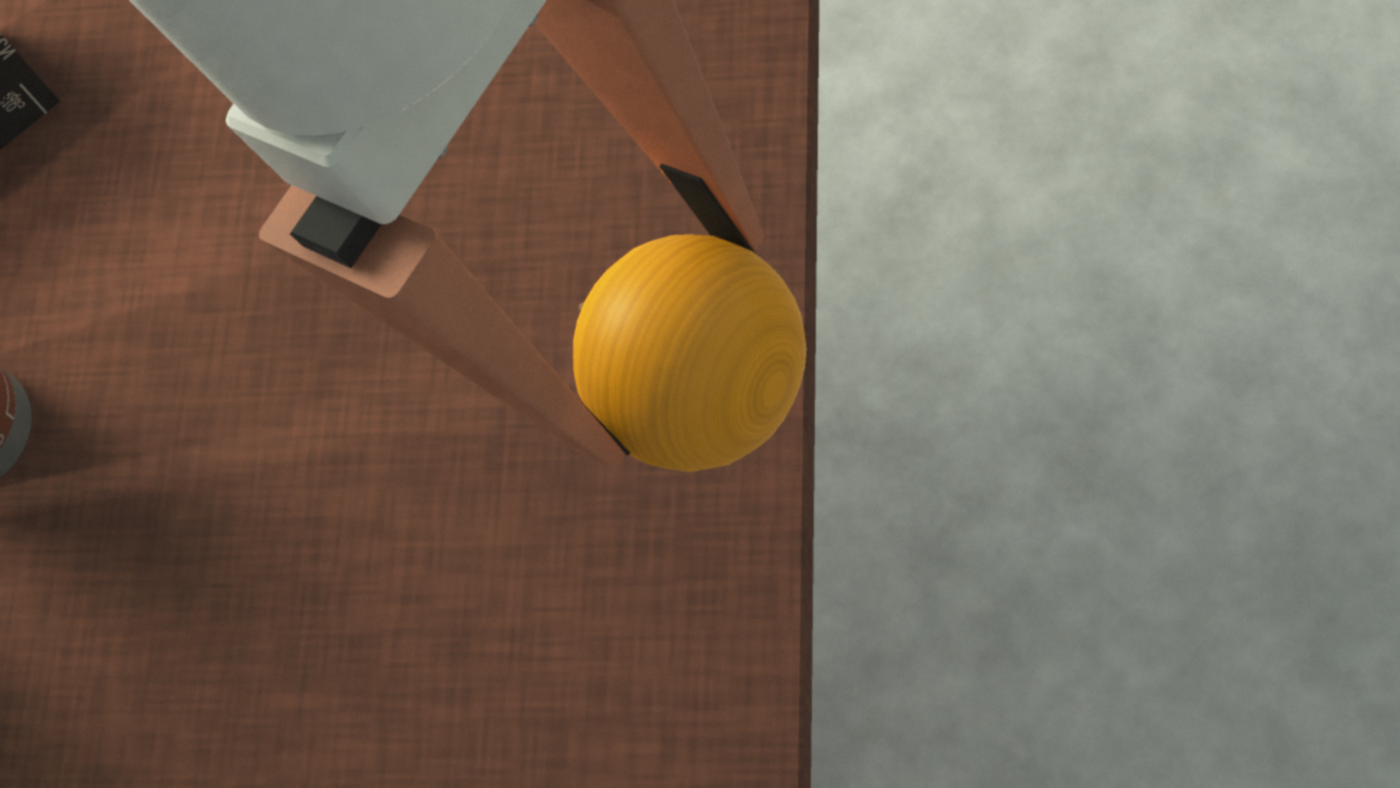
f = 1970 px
So how far is the point at (22, 443) from the point at (230, 554)? Report lengths in meters. Reply in plain English. Answer: About 0.11 m apart.
What distance is the point at (1303, 704) from the camera at? Report lengths in meters. Reply in plain English. Answer: The depth is 1.53 m.
The point at (22, 443) is how far from the camera? Report lengths in meters. Reply in plain English. Answer: 0.87 m.
the point at (1365, 665) vs the point at (321, 768), which is further away
Reply in plain English. Answer: The point at (1365, 665) is more distant.
How far is the point at (230, 554) from me, looking through this camera? Report lengths in meters. Reply in plain English. Answer: 0.83 m from the camera.
